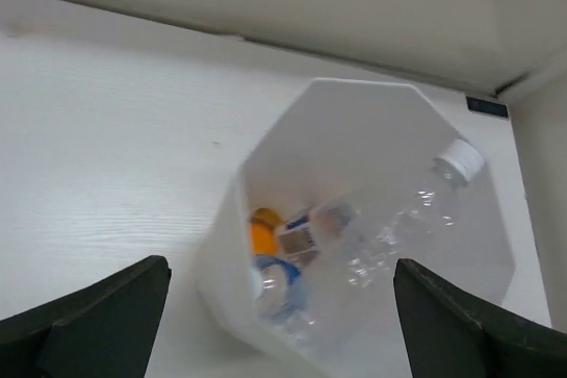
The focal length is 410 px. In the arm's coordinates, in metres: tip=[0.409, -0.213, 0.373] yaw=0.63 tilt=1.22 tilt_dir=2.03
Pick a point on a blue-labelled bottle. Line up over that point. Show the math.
Blue-labelled bottle: at (276, 290)
Where the gripper would land: (154, 318)
Error right in the image ≈ 0.082 m
Error up in the image ≈ 0.019 m
Image right, in the arm's axes = (cos(yaw), sin(yaw)) = (cos(0.63), sin(0.63)) = (0.808, 0.589)
Image up, in the arm's axes = (-sin(yaw), cos(yaw)) = (-0.589, 0.808)
Move = error right × image right + error up × image up = 0.082 × (0.808, 0.589) + 0.019 × (-0.589, 0.808) = (0.055, 0.064) m
Goal = tip + move = (0.409, -0.213) + (0.055, 0.064) = (0.464, -0.149) m
Length of the move = √(0.055² + 0.064²) = 0.084 m
Lined up to begin with (within 0.02 m)? 0.084 ≥ 0.02, so no
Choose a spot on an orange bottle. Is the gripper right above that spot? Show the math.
Orange bottle: at (263, 232)
Where the gripper would land: (154, 318)
Error right in the image ≈ 0.098 m
Error up in the image ≈ 0.092 m
Image right, in the arm's axes = (cos(yaw), sin(yaw)) = (cos(0.63), sin(0.63)) = (0.808, 0.589)
Image up, in the arm's axes = (-sin(yaw), cos(yaw)) = (-0.589, 0.808)
Move = error right × image right + error up × image up = 0.098 × (0.808, 0.589) + 0.092 × (-0.589, 0.808) = (0.025, 0.132) m
Goal = tip + move = (0.409, -0.213) + (0.025, 0.132) = (0.434, -0.081) m
Length of the move = √(0.025² + 0.132²) = 0.134 m
Lined up (within 0.02 m)? 0.134 ≥ 0.02, so no
